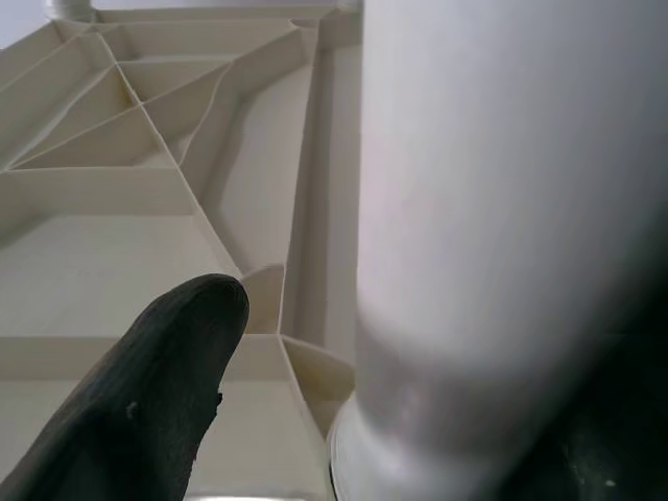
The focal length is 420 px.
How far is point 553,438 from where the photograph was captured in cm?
6.3

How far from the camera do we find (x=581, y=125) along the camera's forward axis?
0.175 feet

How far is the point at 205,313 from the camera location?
8.0cm

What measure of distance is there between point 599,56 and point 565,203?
0.73 inches

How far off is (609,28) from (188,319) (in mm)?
73

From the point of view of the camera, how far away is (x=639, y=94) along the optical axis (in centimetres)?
5.0

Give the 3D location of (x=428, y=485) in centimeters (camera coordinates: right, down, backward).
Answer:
(1.6, 4.1, -7.0)

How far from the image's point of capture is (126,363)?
62mm

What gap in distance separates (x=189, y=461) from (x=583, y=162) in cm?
7.8

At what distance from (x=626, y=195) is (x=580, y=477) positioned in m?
0.041

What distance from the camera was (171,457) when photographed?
0.065 m

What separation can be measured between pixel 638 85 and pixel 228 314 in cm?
7.9

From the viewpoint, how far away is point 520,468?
66 mm

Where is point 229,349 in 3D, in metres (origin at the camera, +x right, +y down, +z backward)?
(-0.023, 0.023, -0.091)

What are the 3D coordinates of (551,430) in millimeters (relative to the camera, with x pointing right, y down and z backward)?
(33, 28, -63)

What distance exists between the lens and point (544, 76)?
0.173 ft

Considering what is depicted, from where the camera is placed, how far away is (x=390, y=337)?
0.216ft
